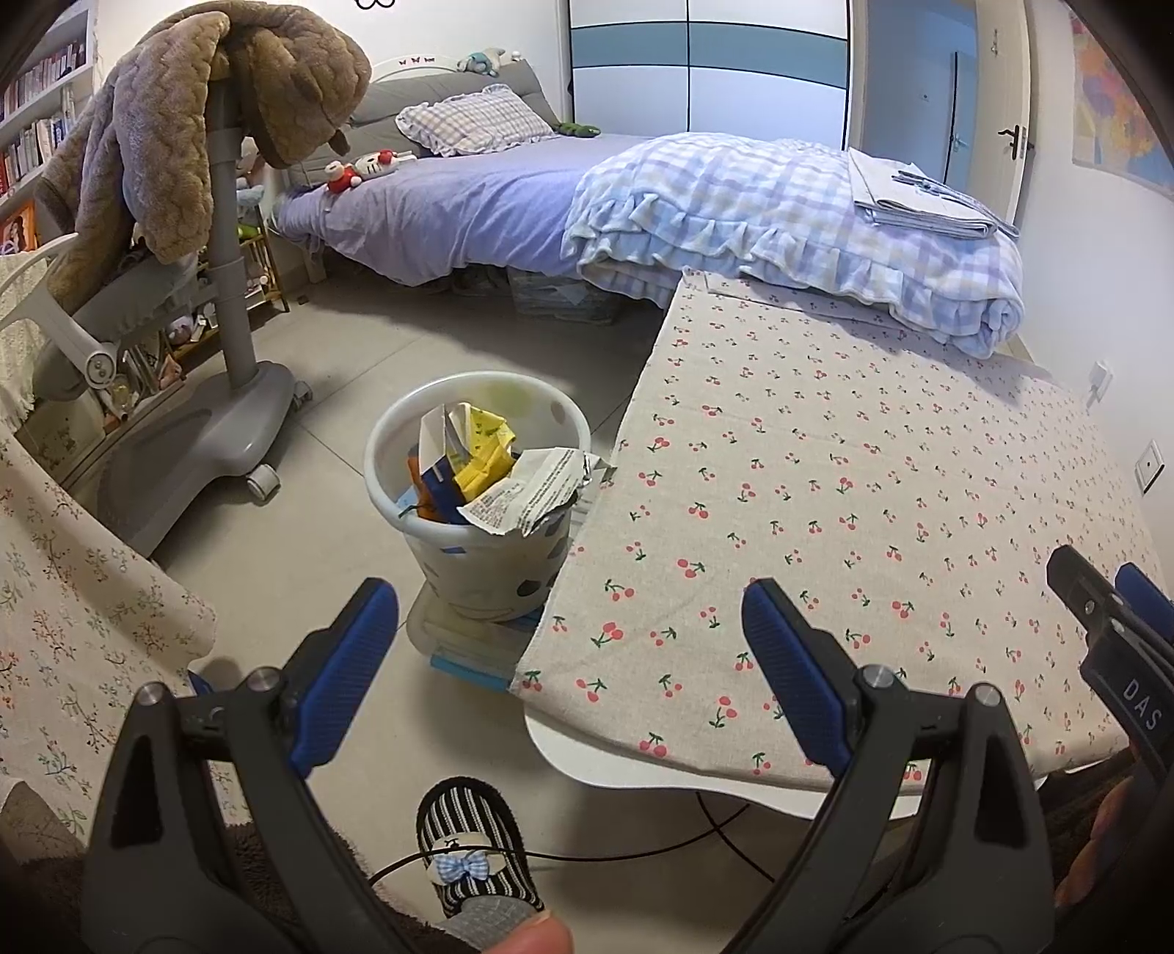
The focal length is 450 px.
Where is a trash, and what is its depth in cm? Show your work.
Location: (507, 483)
Edges: (486, 531), (579, 449)
Size in the image = sqrt((579 - 486)**2 + (531 - 449)**2) = 124 px
True size ~ 8.8 cm
Depth = focal length * true size / size in the image = 450 * 8.8 / 124 = 31.9 cm
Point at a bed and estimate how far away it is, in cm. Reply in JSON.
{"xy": [456, 213], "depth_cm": 86.6}
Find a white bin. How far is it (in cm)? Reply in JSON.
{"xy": [475, 572], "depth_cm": 35.3}
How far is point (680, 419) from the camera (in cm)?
35.8
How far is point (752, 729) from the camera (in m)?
0.185
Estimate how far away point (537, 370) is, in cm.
96.8
